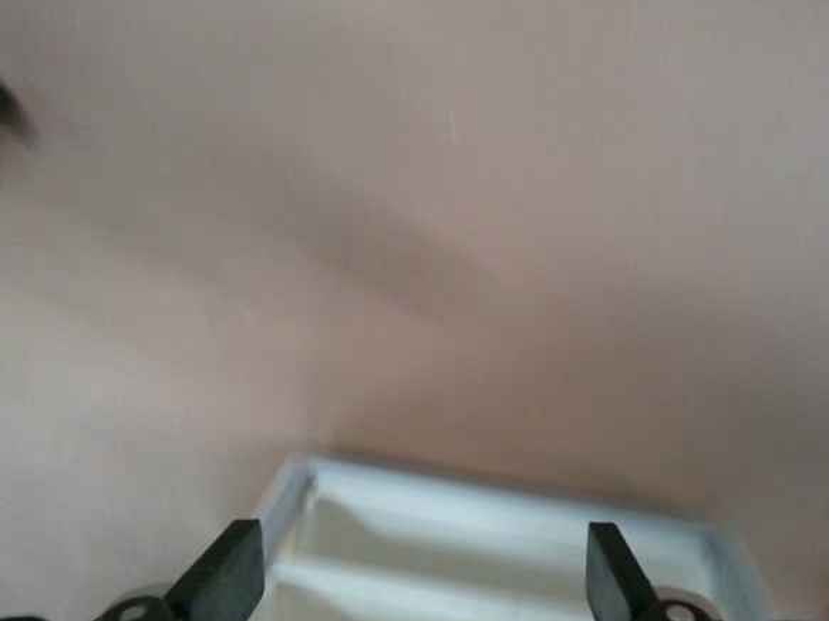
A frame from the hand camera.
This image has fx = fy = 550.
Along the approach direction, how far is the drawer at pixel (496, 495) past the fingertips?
19.4 centimeters
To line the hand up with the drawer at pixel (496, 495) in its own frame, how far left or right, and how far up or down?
right by 3.5 centimeters and down by 5.4 centimeters
